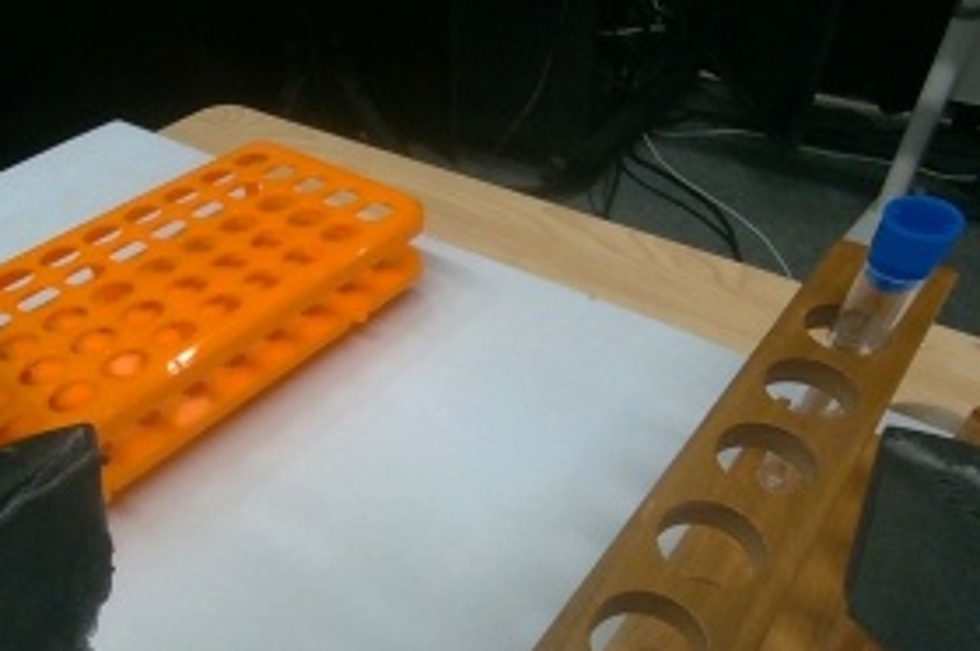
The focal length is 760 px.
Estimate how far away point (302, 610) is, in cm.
25.7
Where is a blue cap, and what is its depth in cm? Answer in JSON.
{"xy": [922, 225], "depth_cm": 17.7}
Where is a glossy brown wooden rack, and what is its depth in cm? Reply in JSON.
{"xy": [638, 642], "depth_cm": 22.4}
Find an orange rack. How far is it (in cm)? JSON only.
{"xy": [127, 330], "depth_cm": 29.7}
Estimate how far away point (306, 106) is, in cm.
154.9
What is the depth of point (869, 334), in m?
0.198
